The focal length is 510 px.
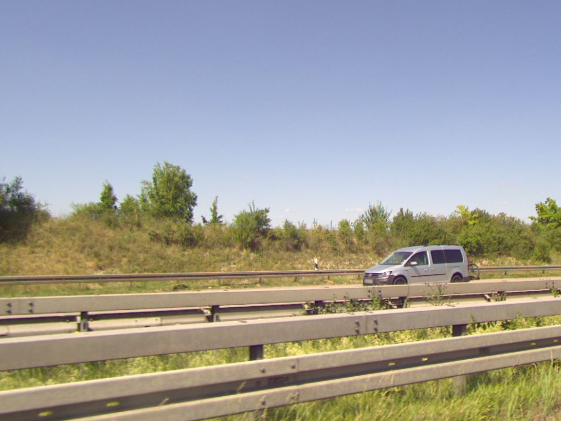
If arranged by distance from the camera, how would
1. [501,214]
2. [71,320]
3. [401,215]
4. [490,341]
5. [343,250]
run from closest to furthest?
[490,341] → [71,320] → [343,250] → [401,215] → [501,214]

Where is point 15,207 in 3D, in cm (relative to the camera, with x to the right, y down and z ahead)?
(-1413, -11, 2865)

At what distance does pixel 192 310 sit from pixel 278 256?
89.1 feet

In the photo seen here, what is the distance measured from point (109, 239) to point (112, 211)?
8.08 ft

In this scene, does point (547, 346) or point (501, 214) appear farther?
point (501, 214)

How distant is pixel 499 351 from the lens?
4205mm

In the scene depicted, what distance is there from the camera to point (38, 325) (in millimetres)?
5237

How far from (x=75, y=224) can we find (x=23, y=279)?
9083 millimetres

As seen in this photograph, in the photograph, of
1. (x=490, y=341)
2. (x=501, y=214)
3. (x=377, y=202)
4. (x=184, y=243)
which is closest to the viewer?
(x=490, y=341)

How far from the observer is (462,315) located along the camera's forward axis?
173 inches

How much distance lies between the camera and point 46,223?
27672mm

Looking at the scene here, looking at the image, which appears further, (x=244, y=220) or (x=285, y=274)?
(x=244, y=220)

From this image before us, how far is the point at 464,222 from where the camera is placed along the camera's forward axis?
1731 inches

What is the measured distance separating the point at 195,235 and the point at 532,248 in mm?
31284

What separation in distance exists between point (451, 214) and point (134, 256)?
2832 cm

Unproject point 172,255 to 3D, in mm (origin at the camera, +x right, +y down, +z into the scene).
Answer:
(-6182, 2511, 29796)

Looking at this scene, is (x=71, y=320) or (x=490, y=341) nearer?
(x=490, y=341)

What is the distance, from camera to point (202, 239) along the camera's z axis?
32.0 metres

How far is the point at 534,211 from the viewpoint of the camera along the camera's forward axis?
5090 centimetres

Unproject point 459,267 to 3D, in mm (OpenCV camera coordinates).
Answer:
(7471, 2281, 20350)

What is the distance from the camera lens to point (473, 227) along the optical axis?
41.2 m

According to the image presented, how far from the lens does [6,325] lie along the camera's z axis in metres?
5.11

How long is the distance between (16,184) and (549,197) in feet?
154
